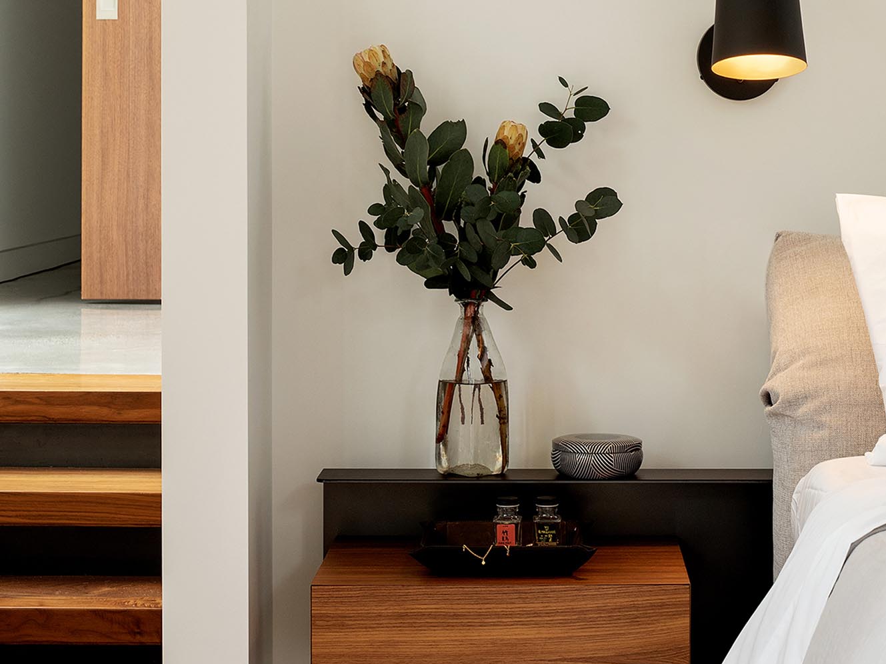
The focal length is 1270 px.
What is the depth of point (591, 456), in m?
2.199
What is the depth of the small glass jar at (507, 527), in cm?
207.8
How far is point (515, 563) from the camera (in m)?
2.033
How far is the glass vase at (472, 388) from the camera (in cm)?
219.9
